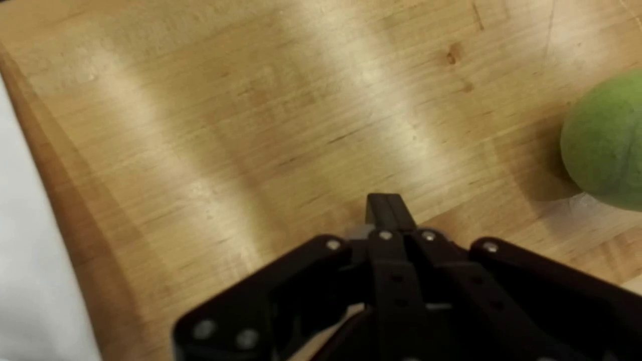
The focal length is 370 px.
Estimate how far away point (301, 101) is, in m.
0.191
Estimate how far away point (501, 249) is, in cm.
11.7
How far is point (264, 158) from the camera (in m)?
0.190
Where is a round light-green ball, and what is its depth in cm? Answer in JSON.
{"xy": [609, 143], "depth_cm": 15.5}
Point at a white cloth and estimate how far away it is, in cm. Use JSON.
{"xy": [35, 261], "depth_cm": 15.4}
